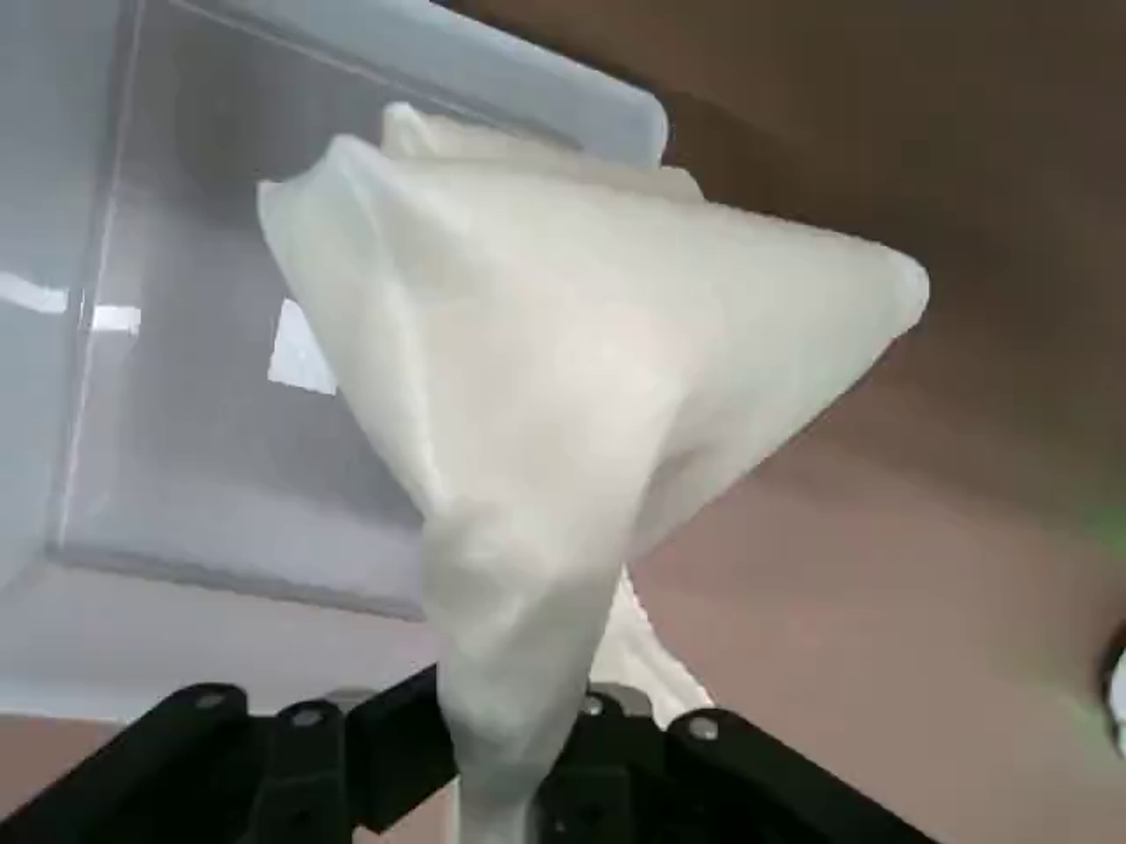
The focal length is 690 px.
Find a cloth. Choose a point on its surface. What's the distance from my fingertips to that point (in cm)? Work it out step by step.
Where the fingertips would meet: at (529, 653), depth ≈ 15.6 cm
Cloth: at (569, 347), depth ≈ 12.2 cm
Ahead = object depth - fingertip depth = 12.2 - 15.6 = -3.4 cm
Right of the fingertips ≈ 0.9 cm
Down from the fingertips ≈ -6.6 cm
Total distance = √(ahead² + right² + down²) = √((-3.4)² + 0.9² + (-6.6)²) = 7.5 cm
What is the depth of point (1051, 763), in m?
0.585
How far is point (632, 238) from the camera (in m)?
0.127
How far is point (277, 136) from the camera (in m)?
0.332
